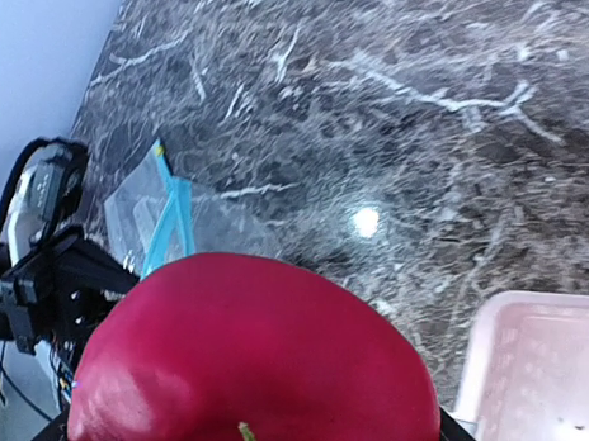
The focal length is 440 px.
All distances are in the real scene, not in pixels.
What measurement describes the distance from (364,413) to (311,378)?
0.012m

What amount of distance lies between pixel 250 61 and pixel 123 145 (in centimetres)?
23.7

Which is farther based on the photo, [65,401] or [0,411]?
[0,411]

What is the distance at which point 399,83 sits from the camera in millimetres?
340

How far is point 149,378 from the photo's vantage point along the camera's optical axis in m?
0.068

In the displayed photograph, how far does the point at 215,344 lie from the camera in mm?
72

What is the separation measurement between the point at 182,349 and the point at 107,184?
568 mm

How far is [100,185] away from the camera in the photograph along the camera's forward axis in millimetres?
586

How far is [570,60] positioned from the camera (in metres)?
0.259

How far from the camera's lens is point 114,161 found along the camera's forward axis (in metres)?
0.576

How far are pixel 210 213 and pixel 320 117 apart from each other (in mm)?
149

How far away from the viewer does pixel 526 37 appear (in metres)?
0.281

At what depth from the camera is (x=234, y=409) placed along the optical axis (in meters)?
0.068

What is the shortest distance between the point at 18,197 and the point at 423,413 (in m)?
0.272

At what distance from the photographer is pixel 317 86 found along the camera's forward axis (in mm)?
390

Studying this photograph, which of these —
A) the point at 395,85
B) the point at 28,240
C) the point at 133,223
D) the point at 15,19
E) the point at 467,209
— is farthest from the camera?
the point at 15,19

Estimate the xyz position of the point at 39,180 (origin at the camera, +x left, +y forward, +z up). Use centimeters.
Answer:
(16.2, 24.3, 2.5)

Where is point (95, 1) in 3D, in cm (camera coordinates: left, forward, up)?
(38.9, 72.4, 43.6)

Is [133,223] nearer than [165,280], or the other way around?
[165,280]

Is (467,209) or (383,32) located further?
(383,32)

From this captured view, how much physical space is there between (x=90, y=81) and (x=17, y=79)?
0.465 feet

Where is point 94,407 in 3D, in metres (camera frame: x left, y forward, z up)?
(0.035, 0.068, -0.034)

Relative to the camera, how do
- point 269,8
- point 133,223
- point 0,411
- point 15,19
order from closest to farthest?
point 269,8 < point 133,223 < point 15,19 < point 0,411
